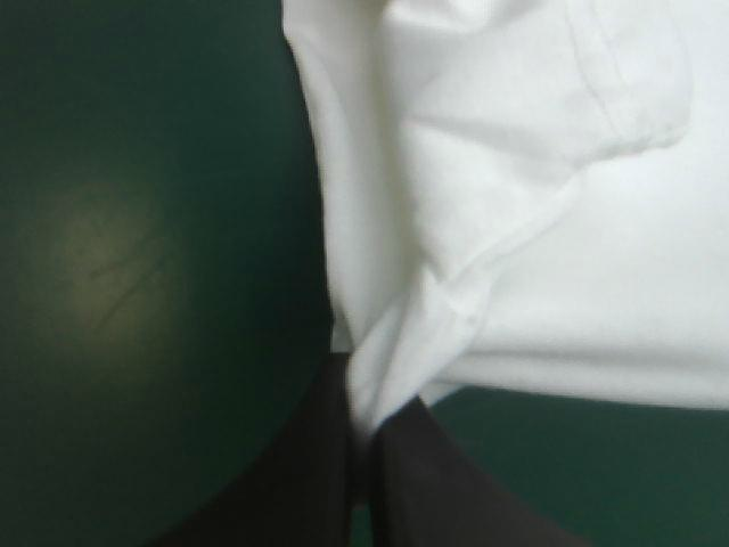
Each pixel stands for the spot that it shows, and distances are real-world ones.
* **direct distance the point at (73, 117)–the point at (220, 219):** 5cm
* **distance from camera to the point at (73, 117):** 16cm
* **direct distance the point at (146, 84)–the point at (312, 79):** 5cm
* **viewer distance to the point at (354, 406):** 10cm
